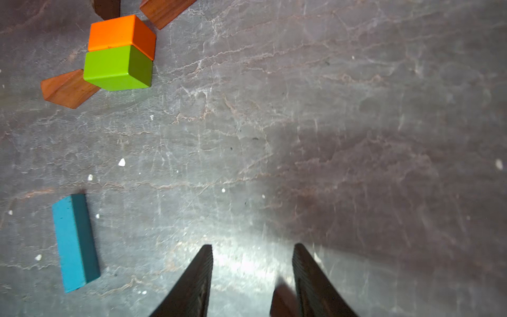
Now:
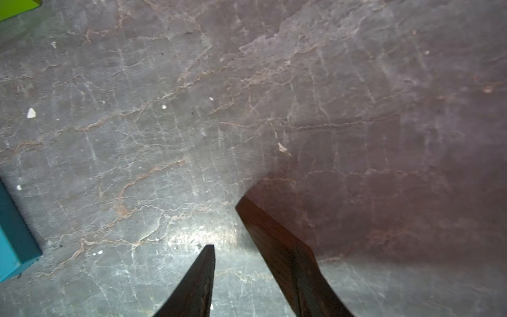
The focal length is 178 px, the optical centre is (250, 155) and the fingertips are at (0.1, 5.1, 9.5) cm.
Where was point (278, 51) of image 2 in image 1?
[328, 175]
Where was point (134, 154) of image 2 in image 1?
[191, 221]
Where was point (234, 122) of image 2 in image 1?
[278, 223]
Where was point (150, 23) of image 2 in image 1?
[227, 122]
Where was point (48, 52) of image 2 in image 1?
[146, 121]
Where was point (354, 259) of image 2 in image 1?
out of view
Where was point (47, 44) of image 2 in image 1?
[146, 115]
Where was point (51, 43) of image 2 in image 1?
[150, 116]
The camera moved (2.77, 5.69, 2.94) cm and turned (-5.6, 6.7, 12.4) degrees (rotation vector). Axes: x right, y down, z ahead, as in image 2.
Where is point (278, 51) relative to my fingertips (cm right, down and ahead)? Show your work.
Match in image 1: (328, 175)
Lens distortion: small, but non-square pixels can throw off triangulation
Depth: about 12.6 cm
Right of the camera: about 2.0 cm
Down from the camera: about -6.8 cm
Offset = (right, down, depth) - fingertips = (2.0, -6.8, 12.6) - (0.1, 5.1, 9.5) = (1.9, -11.9, 3.1) cm
If I closed now, would that point be between the fingertips? no
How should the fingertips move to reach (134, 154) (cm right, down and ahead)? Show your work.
Match in image 1: (191, 221)
Lens distortion: small, but non-square pixels can throw off triangulation
Depth: about 14.3 cm
Right of the camera = (x - centre x) * depth / focal length = (134 - 250) * 14.3 / 178 = -9.3 cm
Down from the camera = (y - centre y) * depth / focal length = (154 - 155) * 14.3 / 178 = -0.1 cm
Offset = (right, down, depth) - fingertips = (-9.3, -0.1, 14.3) - (0.1, 5.1, 9.5) = (-9.4, -5.2, 4.8) cm
If I closed now, would that point be between the fingertips? no
